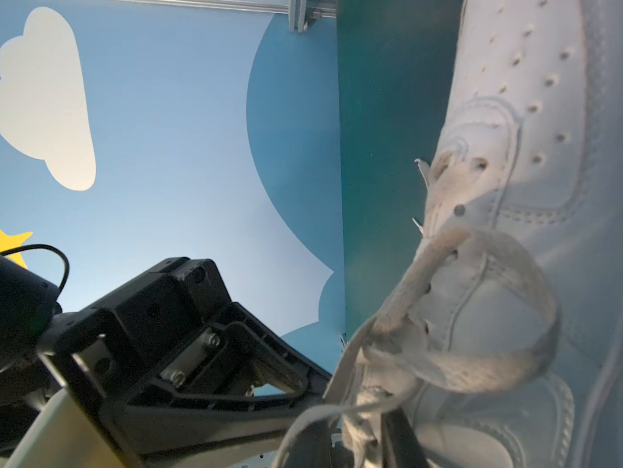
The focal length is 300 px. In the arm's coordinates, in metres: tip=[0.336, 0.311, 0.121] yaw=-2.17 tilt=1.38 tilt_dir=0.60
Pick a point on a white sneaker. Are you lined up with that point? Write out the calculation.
White sneaker: at (591, 145)
Spot straight below the gripper: (355, 408)
Gap right in the image: about 0.026 m
Gap up in the image: about 0.074 m
Image right, in the arm's axes = (cos(yaw), sin(yaw)) = (cos(-2.17), sin(-2.17)) = (-0.564, -0.826)
Image up, in the arm's axes = (-sin(yaw), cos(yaw)) = (0.826, -0.564)
Move = gap right * image right + gap up * image up = 0.026 * (-0.564, -0.826) + 0.074 * (0.826, -0.564) = (0.046, -0.063) m
Goal = tip + move = (0.336, 0.311) + (0.046, -0.063) = (0.382, 0.248) m
Length of the move = sqrt(0.046^2 + (-0.063)^2) = 0.078 m
Lined up (within 0.02 m)? 0.078 >= 0.02, so no
